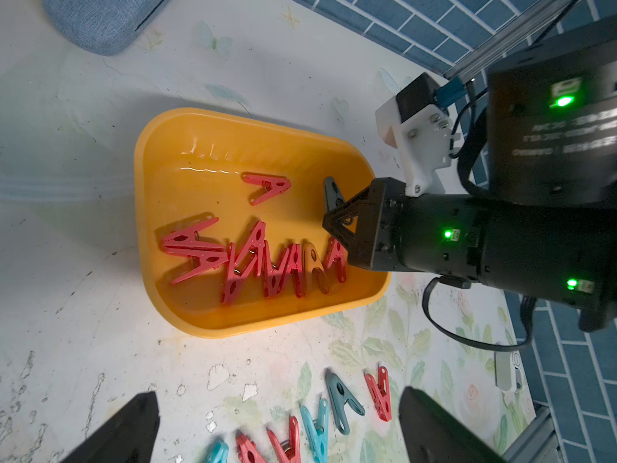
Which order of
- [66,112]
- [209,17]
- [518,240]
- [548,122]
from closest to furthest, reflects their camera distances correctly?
[548,122]
[518,240]
[66,112]
[209,17]

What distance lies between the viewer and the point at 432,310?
0.435 metres

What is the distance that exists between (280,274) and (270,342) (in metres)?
0.066

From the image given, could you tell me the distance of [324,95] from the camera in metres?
0.398

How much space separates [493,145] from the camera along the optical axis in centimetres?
15.0

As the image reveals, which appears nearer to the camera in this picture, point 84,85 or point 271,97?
point 84,85

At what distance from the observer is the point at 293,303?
0.868ft

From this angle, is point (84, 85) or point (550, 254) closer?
point (550, 254)

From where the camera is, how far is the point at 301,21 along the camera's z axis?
406 mm

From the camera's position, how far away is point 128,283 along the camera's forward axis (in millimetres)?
197

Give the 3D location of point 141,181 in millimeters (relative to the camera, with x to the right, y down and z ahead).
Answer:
(-112, -31, 162)

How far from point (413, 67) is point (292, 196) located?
46.1 centimetres

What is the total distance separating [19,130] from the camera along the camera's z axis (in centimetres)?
17.8

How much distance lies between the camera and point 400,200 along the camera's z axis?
0.208m

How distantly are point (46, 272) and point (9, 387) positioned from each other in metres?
0.073

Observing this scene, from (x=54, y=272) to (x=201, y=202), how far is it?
0.124 metres

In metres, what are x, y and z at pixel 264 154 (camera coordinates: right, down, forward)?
(-0.048, -0.074, 0.271)

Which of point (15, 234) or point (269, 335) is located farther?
point (269, 335)

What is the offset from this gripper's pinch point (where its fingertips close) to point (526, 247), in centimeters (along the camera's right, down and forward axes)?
(12.5, -4.7, 6.0)

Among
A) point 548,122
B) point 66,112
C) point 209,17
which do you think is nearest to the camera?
point 548,122

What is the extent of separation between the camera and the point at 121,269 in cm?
19.6

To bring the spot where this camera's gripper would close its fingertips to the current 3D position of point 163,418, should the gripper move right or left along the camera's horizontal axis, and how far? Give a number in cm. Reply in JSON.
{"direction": "left", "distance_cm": 10.6}

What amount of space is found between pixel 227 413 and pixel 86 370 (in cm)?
11.8

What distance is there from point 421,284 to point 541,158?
0.325 m

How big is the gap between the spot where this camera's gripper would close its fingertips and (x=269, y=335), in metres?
0.177

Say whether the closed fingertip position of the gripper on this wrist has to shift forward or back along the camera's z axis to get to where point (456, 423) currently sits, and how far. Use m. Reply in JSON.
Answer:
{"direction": "back", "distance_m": 0.017}

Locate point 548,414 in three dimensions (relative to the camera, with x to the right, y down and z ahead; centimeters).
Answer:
(49.3, 35.7, 58.1)
